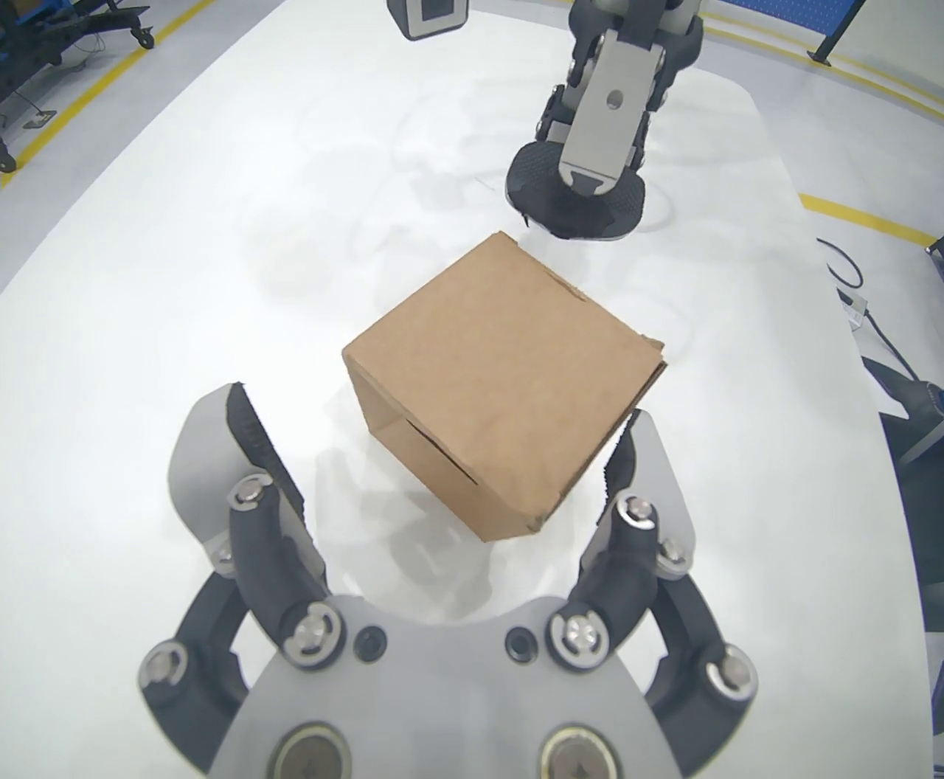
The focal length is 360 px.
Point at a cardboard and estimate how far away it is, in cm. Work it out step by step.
Position in the image: (496, 380)
Opposite edges: (397, 306), (592, 458)
Apparent size = √((592 − 397)² + (458 − 306)²) = 247 px
True size ≈ 7.9 cm
Distance = focal length × true size ÷ apparent size = 360 × 7.9 ÷ 247 = 11.5 cm
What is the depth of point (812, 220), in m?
1.198
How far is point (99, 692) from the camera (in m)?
0.123
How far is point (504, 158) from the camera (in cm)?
28.9
